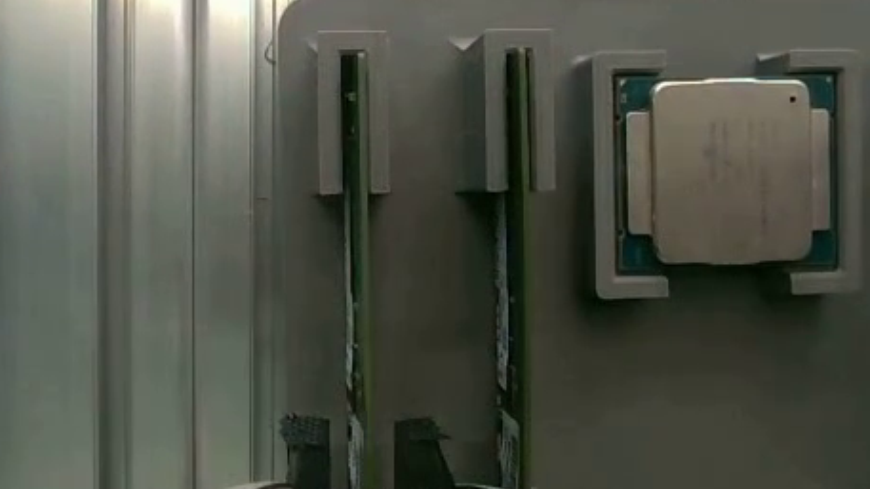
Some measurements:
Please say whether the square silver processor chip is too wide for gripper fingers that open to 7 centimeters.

no

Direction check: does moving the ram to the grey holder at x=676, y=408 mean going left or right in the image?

right

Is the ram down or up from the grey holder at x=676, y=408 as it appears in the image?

up

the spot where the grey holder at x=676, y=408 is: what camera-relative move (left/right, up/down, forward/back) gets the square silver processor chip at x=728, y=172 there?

left: 0.5 centimeters / down: 5.9 centimeters / forward: 1.5 centimeters

